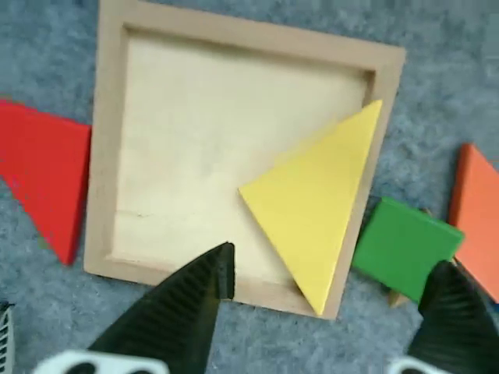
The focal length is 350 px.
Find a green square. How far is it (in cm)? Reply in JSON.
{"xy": [401, 245], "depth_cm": 15.1}
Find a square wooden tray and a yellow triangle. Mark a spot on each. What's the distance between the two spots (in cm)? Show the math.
Square wooden tray: pixel (108, 155), depth ~ 15.6 cm
Yellow triangle: pixel (312, 210), depth ~ 15.3 cm
Offset across the image ~ 9.3 cm
Depth offset = 15.6 - 15.3 = 0.3 cm
Distance = sqrt(offset across the image**2 + depth offset**2) = sqrt(9.3**2 + 0.3**2) = 9.3 cm
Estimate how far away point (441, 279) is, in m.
0.10
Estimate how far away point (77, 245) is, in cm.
17.4
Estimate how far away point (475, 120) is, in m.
0.15
